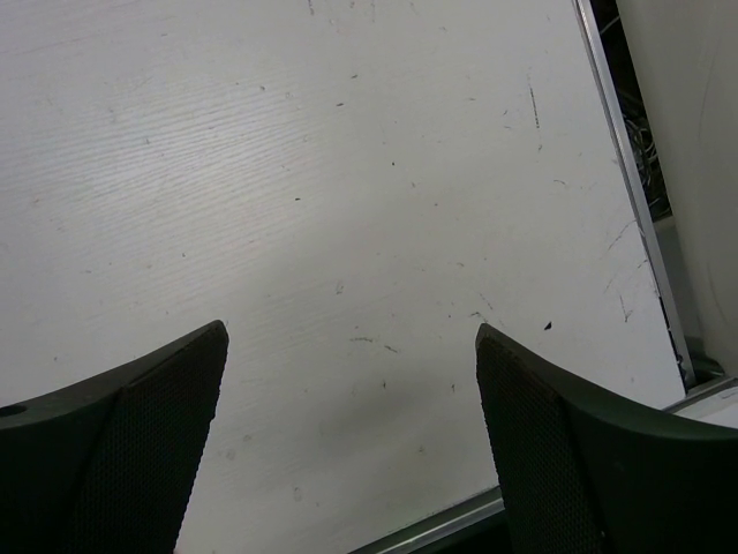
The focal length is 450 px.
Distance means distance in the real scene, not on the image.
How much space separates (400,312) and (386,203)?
0.076 m

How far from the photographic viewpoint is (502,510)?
33.5cm

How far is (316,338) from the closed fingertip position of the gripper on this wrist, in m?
0.165

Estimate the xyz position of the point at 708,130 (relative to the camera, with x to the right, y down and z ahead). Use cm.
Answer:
(26.1, -11.7, 34.3)

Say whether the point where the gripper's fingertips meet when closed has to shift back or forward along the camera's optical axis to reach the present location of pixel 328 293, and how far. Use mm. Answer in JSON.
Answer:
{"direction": "forward", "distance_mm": 161}

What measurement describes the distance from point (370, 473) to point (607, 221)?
25.9 cm

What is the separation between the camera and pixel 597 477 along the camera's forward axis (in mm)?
70

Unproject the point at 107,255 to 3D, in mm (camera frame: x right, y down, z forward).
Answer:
(-167, -18, 286)

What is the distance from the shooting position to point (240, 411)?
11.99 inches

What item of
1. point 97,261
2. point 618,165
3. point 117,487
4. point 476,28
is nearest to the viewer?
point 117,487

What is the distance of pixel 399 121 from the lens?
0.314 metres

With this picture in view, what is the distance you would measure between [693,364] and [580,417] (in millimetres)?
392

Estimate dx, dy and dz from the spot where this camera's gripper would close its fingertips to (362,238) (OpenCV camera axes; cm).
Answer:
(0.2, -4.8, 16.3)

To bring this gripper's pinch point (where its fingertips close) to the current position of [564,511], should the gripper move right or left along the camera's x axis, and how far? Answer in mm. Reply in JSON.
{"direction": "right", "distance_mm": 42}

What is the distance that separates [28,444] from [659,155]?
46.5 cm

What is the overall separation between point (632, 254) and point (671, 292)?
0.263 ft

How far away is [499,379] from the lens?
0.121 meters

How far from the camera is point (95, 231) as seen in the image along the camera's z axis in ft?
0.934

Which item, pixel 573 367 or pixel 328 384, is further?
pixel 573 367

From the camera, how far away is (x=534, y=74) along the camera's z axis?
1.078 feet

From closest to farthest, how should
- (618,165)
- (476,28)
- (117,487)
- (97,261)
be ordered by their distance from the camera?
(117,487), (97,261), (476,28), (618,165)

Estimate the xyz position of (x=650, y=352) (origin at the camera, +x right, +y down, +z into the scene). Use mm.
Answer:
(223, 54, 355)

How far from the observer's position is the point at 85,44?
27.9 centimetres

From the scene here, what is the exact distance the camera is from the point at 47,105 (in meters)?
0.277

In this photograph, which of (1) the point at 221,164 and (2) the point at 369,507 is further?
(2) the point at 369,507

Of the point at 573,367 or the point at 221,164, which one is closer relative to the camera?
the point at 221,164

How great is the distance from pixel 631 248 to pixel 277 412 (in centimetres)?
29.3
